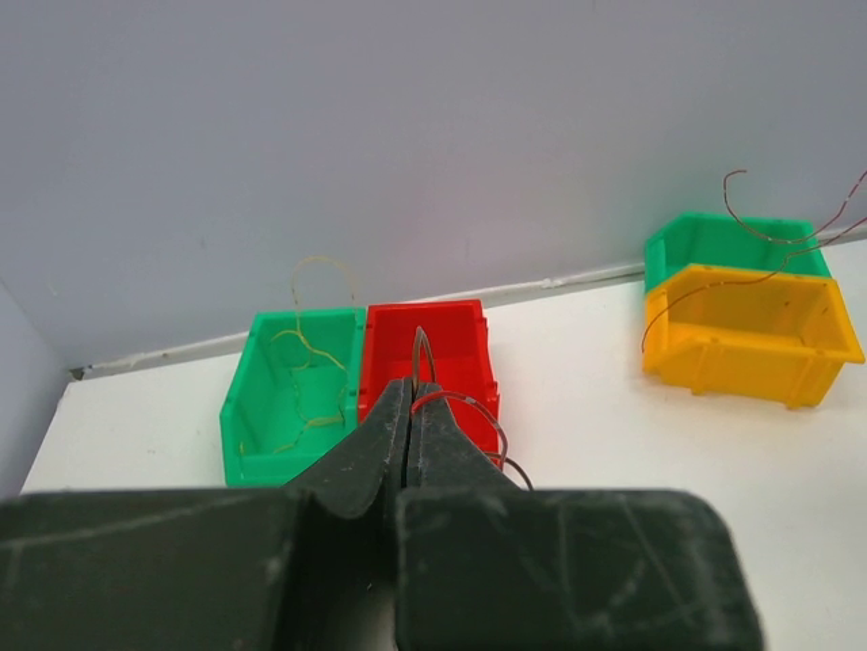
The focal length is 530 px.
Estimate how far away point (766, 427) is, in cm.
50.6
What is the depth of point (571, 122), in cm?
58.4
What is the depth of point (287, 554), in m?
0.036
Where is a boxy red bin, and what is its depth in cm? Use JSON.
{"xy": [455, 326], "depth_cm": 56.4}
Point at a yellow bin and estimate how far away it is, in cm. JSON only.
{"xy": [738, 351], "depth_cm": 49.3}
